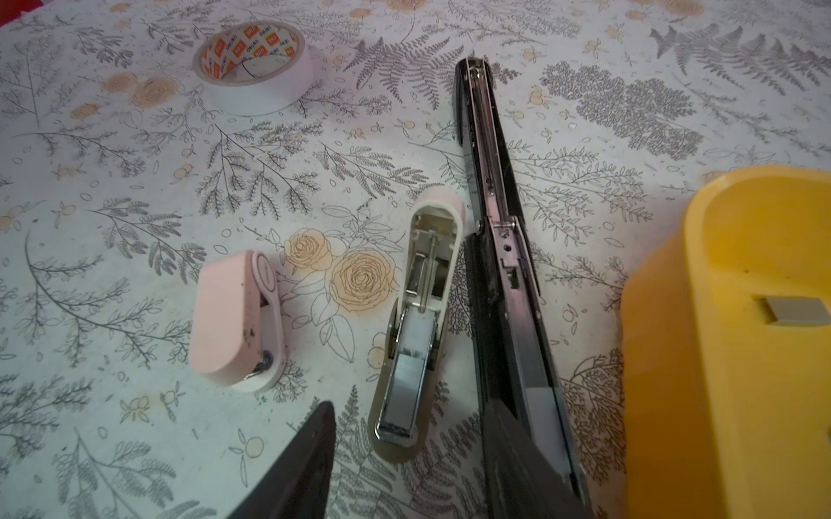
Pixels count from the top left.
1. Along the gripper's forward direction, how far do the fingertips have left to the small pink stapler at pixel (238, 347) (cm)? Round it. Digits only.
3
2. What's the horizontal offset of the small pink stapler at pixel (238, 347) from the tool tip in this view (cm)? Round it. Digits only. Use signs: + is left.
+7
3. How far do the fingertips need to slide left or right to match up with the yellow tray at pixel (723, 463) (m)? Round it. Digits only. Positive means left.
-0.08
